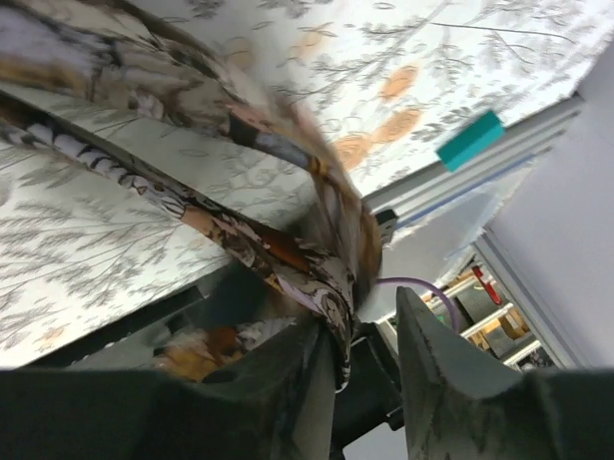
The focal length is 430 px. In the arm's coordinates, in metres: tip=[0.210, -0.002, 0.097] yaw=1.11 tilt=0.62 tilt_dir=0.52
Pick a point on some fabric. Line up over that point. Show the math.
Fabric: pixel (91, 50)
Spot straight below the gripper: (250, 105)
Offset right in the image ~ -0.035 m
Offset up in the image ~ 0.062 m
Image right, in the arm's axes = (cos(yaw), sin(yaw)) = (cos(1.11), sin(1.11)) = (0.445, 0.896)
Image up, in the arm's axes = (-sin(yaw), cos(yaw)) = (-0.896, 0.445)
Move = offset right * image right + offset up * image up = -0.035 * (0.445, 0.896) + 0.062 * (-0.896, 0.445) = (-0.071, -0.004) m
New position = tip + move = (0.210, -0.002) + (-0.071, -0.004) = (0.139, -0.006) m
Distance to move = sqrt((-0.071)**2 + (-0.004)**2) = 0.071 m
Lined up to begin with (within 0.02 m)? 0.071 >= 0.02, so no
